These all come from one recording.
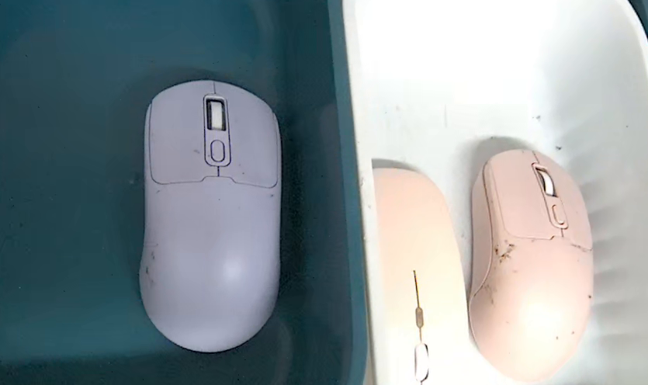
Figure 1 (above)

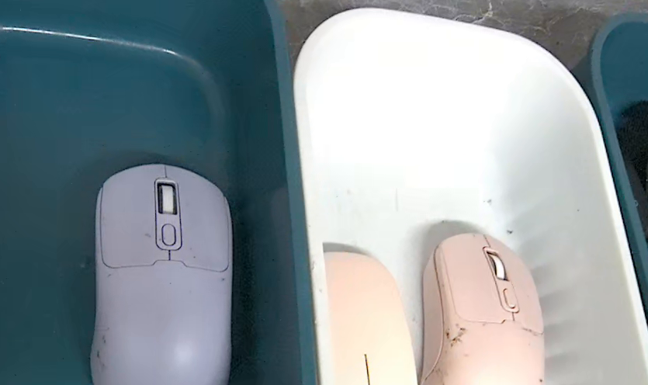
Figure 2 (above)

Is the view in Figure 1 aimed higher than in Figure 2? no
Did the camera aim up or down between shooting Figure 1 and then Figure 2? up
